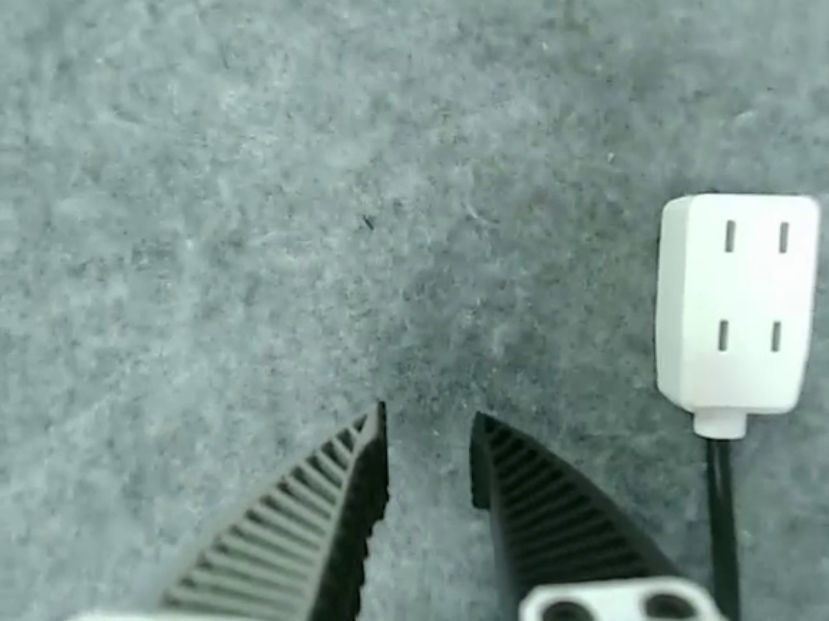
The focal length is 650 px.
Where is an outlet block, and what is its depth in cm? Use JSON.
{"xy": [739, 303], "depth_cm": 13.2}
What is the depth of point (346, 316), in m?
0.146
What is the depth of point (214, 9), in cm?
15.0
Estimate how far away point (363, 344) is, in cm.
14.5
